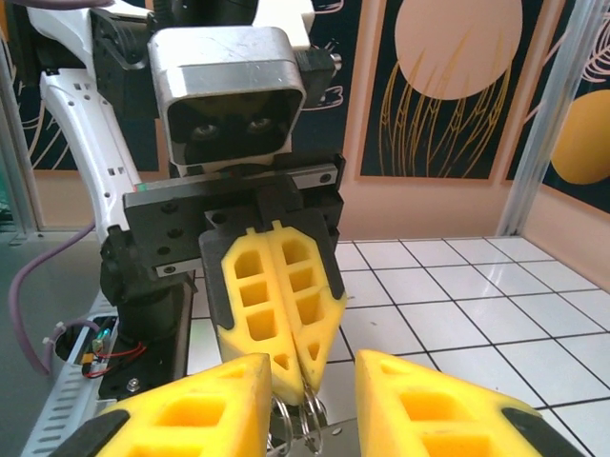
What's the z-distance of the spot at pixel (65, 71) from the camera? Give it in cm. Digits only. 40.3
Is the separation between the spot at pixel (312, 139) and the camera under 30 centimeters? no
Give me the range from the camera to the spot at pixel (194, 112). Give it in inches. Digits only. 4.2
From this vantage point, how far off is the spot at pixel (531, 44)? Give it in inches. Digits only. 28.6
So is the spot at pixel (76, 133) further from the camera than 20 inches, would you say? no
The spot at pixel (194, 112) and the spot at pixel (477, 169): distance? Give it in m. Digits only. 0.839
